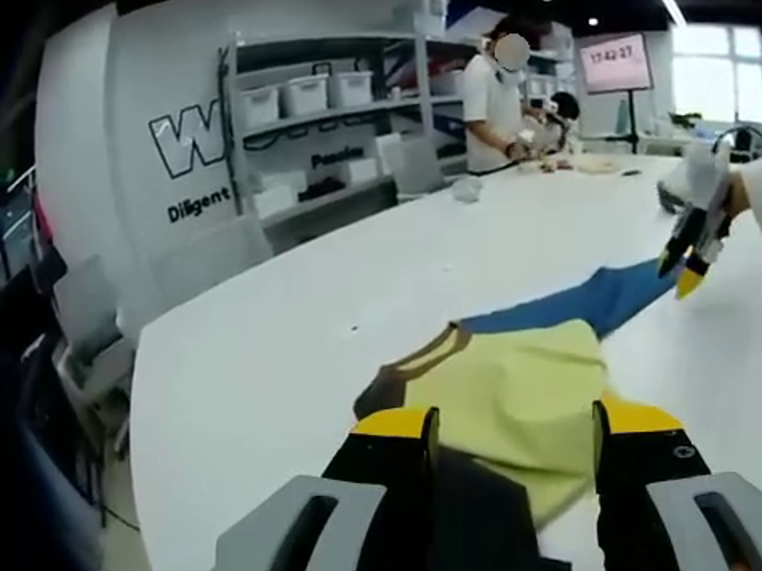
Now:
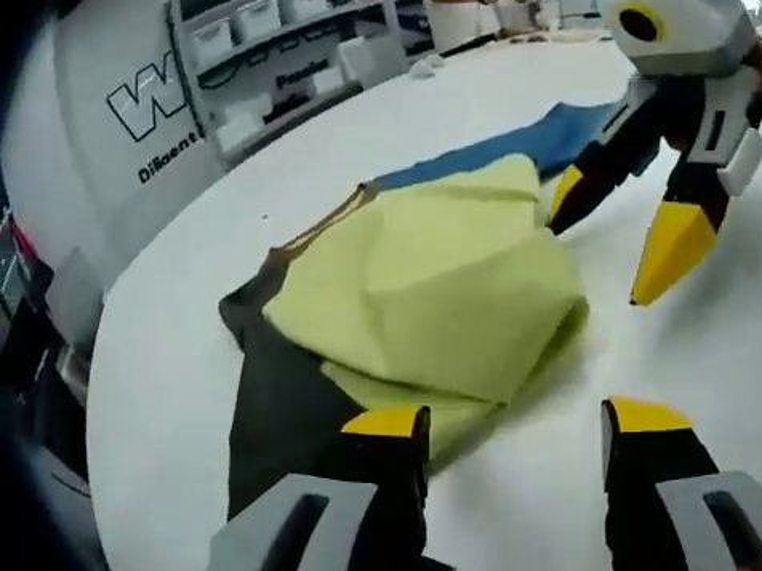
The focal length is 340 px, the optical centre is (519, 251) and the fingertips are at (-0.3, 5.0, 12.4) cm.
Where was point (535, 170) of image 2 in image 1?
[594, 332]
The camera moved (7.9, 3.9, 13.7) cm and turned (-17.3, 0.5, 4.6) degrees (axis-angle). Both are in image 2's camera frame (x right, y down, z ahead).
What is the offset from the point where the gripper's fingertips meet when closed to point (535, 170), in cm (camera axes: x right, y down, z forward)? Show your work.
Same point in image 1: (594, 332)
Lens distortion: too large to triangulate
Depth by eye ≈ 27.3 cm
Right of the camera ≈ 1.3 cm
Down from the camera ≈ -6.7 cm
Offset = (right, down, depth) − fingertips = (1.3, -6.7, 27.3) − (-0.3, 5.0, 12.4) = (1.6, -11.7, 14.9) cm
Between the fingers? no
